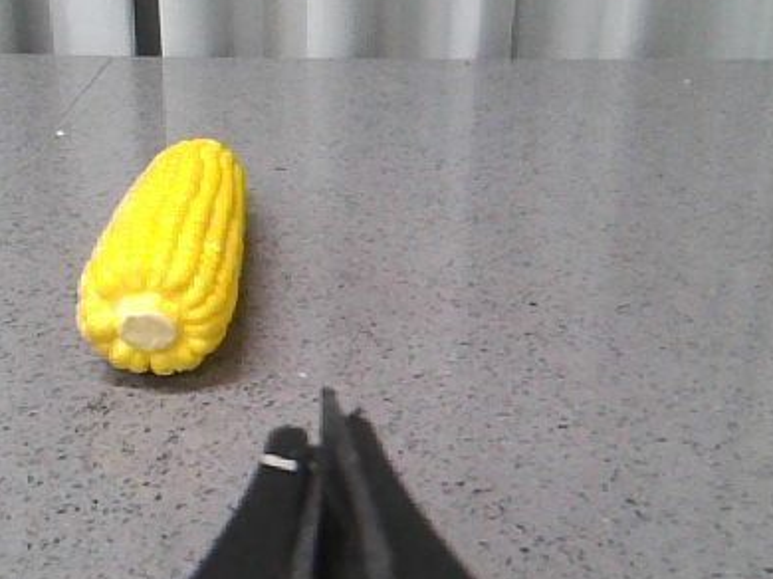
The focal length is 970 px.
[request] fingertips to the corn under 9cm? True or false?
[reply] false
